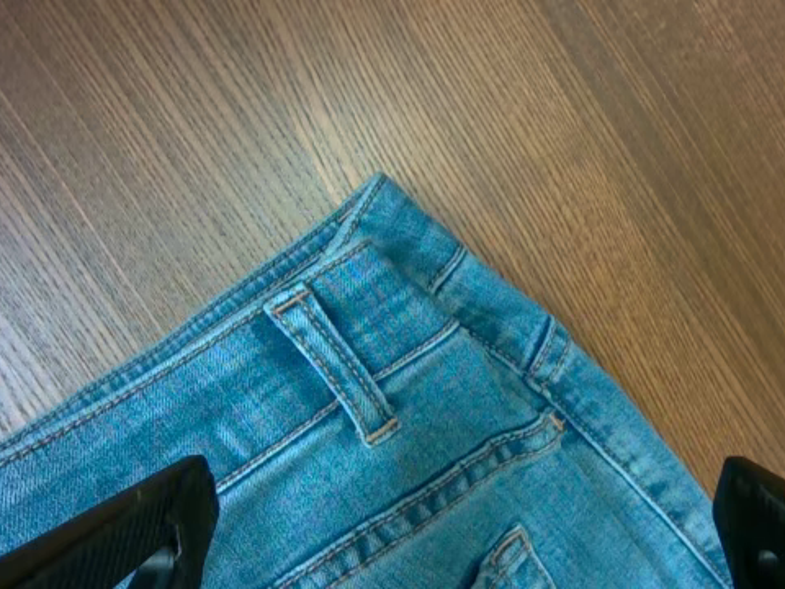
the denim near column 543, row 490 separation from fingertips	0.105 meters.
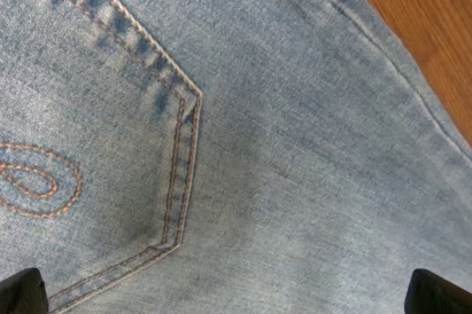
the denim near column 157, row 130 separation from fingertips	0.075 meters.
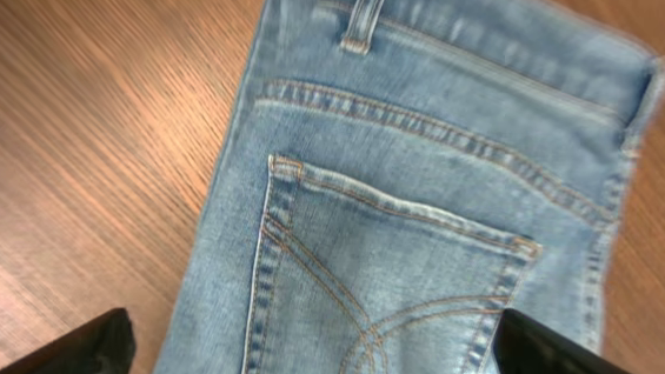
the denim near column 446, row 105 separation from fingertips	0.173 meters.
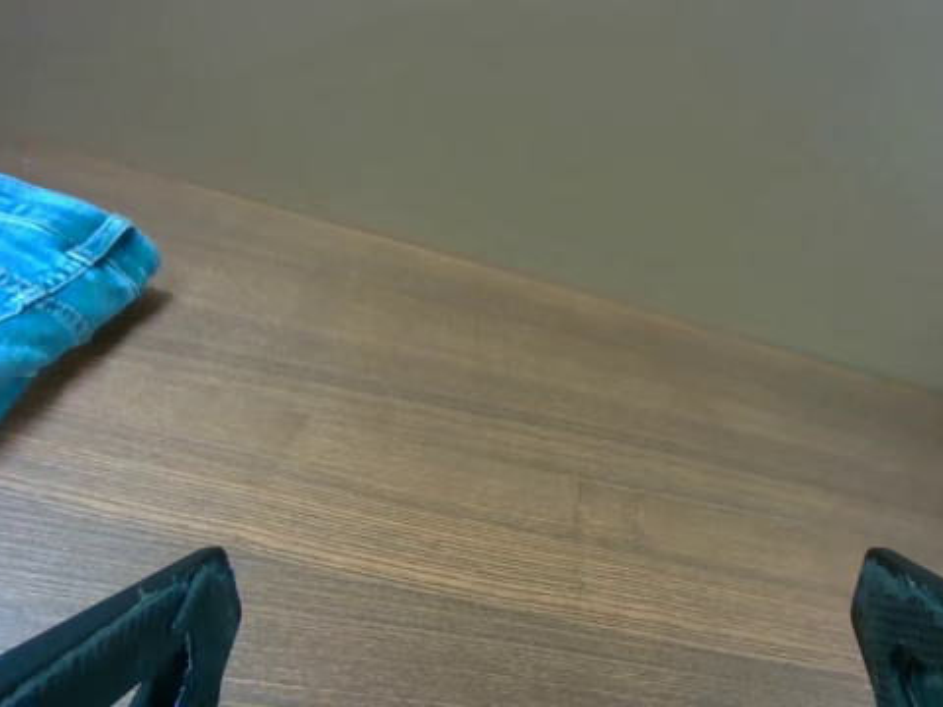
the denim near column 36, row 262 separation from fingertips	0.353 meters.
